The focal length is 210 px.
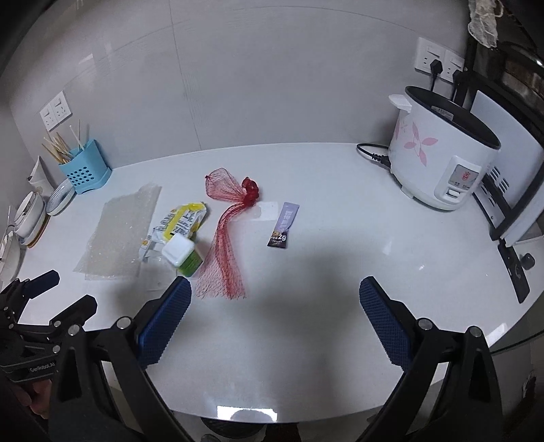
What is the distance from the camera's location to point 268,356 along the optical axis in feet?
0.743

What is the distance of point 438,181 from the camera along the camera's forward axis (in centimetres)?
29.1

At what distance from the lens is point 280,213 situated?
365 mm

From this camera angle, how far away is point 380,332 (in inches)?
3.17

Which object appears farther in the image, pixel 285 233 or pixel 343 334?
pixel 285 233

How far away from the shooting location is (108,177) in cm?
47.8

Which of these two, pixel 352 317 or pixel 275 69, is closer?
pixel 352 317

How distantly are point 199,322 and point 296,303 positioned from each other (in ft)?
0.454

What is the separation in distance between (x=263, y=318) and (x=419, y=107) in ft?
1.350

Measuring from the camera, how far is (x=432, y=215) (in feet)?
1.148

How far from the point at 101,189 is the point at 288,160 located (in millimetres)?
542

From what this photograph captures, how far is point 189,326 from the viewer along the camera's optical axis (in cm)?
24.9

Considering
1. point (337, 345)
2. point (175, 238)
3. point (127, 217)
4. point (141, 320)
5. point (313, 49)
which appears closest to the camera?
point (141, 320)

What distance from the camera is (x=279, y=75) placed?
356 mm

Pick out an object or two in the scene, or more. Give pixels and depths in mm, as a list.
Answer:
- rice cooker (438, 163): 271 mm

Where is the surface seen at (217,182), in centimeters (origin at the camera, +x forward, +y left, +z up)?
(39.2, 11.6, 7.7)

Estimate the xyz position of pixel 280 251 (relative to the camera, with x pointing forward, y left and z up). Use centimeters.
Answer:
(32.0, -0.5, -4.4)

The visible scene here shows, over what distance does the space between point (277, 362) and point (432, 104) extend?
596 millimetres
